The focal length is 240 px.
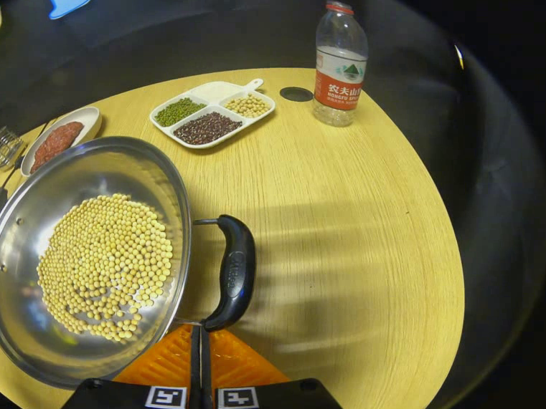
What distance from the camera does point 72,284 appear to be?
0.527 ft

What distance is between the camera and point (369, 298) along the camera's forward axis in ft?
0.600

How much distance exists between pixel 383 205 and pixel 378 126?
17.0 centimetres

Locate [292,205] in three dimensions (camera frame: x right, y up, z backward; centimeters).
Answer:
(2.0, -0.1, -23.6)

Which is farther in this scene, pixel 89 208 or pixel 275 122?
pixel 275 122

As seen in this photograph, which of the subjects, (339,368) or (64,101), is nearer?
(339,368)

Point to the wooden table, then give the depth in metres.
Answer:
(358, 252), 0.208 metres

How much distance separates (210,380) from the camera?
0.065 m

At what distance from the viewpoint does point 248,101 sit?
330 millimetres

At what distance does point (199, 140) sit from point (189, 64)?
1.039 ft

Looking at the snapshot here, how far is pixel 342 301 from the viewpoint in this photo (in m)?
0.181

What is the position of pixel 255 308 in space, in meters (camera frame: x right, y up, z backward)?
(-0.010, -0.098, -0.175)

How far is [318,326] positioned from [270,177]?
0.176 m

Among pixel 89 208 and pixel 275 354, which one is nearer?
pixel 275 354

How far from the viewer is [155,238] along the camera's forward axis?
196 mm

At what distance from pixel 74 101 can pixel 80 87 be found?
0.055 m

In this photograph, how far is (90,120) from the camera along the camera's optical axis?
1.121ft

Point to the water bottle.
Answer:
[340,64]

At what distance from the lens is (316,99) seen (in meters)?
0.297
